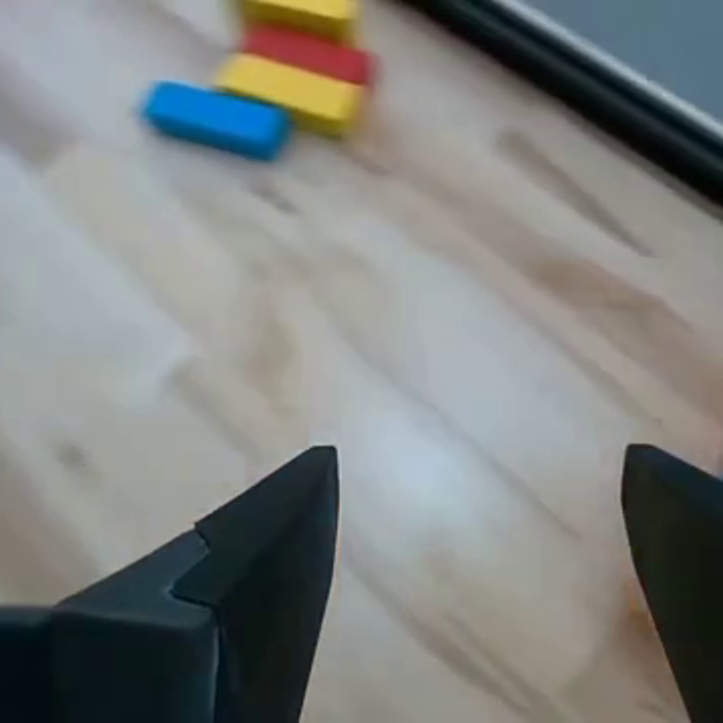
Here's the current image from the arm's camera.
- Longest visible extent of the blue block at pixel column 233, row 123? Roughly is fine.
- It's about 79 mm long.
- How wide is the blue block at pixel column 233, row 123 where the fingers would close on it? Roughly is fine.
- roughly 28 mm
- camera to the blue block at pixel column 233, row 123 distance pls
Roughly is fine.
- 338 mm from the camera.
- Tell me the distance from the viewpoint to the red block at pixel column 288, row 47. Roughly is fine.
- Roughly 360 mm from the viewpoint.
